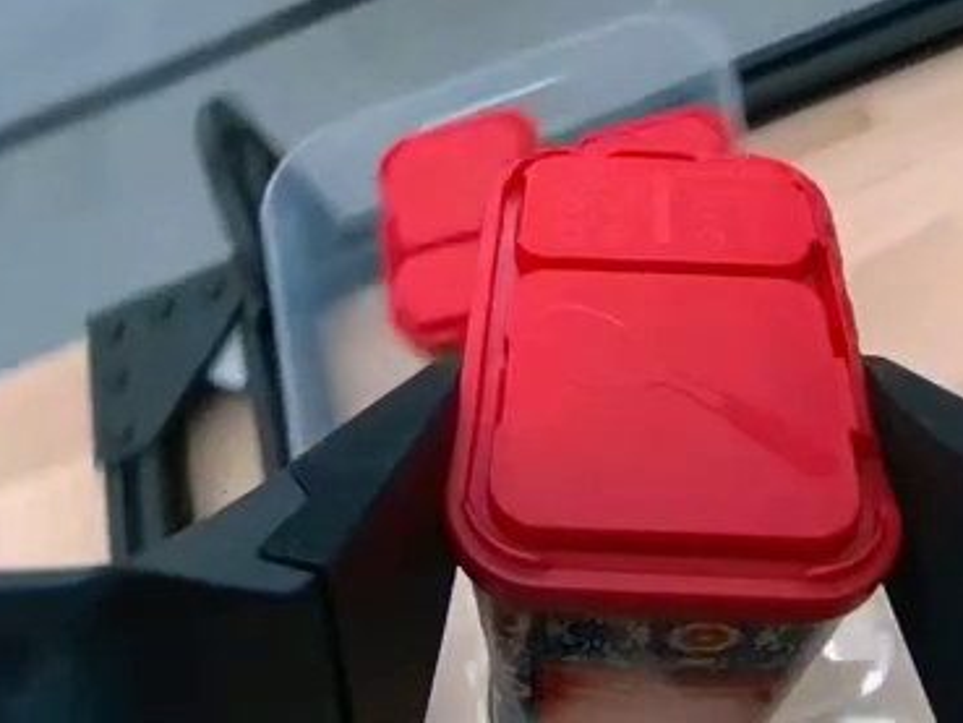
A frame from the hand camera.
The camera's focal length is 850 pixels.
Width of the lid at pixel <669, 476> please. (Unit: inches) 1.7 inches
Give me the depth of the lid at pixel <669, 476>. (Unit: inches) 3.3 inches
